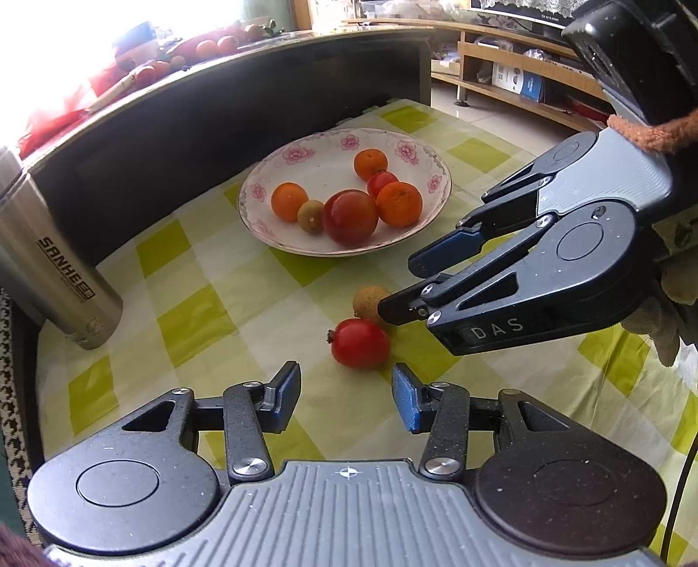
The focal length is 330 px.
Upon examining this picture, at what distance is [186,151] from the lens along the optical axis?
285mm

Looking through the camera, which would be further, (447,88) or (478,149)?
(447,88)

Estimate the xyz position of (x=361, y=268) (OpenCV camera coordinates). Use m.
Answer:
(0.010, -0.019, 0.246)

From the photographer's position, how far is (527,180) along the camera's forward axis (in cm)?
15.1

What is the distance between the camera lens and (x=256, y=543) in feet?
0.13

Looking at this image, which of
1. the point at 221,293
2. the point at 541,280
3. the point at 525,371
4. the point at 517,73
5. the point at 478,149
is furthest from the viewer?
the point at 517,73

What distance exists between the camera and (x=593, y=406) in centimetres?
15.7

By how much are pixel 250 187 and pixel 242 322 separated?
0.13 m

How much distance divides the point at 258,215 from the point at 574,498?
0.27m

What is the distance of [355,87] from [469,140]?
0.535 feet

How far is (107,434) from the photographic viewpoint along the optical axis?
6.1cm

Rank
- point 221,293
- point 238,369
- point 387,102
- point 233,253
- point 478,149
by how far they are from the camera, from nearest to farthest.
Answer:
point 238,369
point 221,293
point 233,253
point 478,149
point 387,102

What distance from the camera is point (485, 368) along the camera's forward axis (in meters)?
0.19

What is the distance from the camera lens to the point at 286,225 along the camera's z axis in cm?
26.7

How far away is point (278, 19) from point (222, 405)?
3.05m

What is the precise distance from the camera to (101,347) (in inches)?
8.72

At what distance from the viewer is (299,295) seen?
9.28 inches

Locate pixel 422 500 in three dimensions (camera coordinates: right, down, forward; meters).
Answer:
(0.014, 0.039, 0.051)

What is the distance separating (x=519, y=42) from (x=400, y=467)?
4.493 feet

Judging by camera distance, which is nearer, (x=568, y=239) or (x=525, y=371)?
(x=568, y=239)

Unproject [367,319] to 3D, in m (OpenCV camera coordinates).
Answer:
(0.011, 0.015, 0.195)

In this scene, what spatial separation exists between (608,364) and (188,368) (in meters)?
0.29

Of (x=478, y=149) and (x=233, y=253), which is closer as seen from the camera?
(x=233, y=253)
